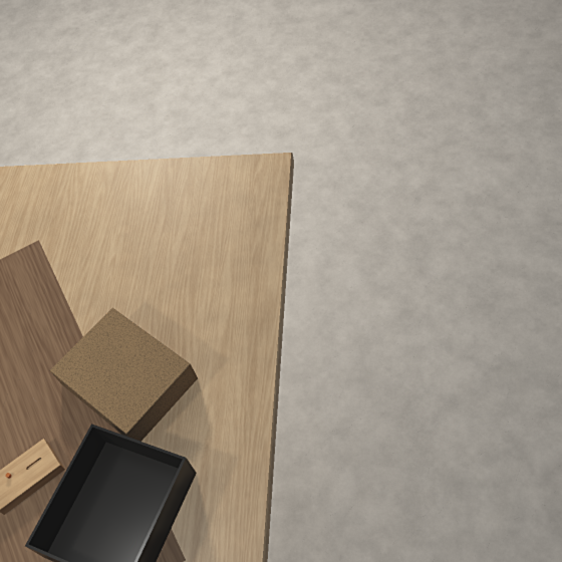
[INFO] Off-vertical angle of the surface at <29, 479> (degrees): 89
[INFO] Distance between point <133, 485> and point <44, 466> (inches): 5.1
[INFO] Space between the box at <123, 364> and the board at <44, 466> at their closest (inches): 2.9
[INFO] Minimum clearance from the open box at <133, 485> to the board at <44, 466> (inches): 1.4
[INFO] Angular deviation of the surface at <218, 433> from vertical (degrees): 90
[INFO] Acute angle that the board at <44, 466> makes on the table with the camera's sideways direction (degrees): 38
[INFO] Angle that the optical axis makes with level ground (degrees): 56
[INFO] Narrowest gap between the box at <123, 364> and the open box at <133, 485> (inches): 0.2
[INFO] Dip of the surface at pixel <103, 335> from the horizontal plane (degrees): 0
